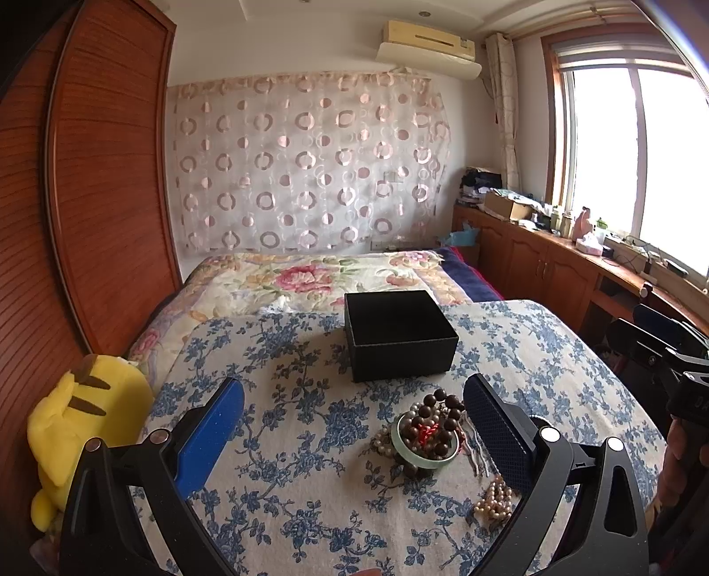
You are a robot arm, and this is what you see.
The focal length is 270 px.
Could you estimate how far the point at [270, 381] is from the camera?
The distance between the camera and the point at [270, 381] comes out to 0.320 metres.
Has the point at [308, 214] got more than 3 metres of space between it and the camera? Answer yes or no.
no
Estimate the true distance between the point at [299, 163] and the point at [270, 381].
Going straight from the point at [299, 163] to the point at [270, 381] covers 1.980 metres.
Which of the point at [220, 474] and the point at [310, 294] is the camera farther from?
Of the point at [220, 474] and the point at [310, 294], the more remote from the camera is the point at [310, 294].
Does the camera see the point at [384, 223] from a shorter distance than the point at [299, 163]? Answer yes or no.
no
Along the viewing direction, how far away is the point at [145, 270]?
The camera sees the point at [145, 270] at a depth of 0.901 metres.
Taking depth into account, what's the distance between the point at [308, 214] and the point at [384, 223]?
The point at [308, 214] and the point at [384, 223] are 0.642 metres apart.
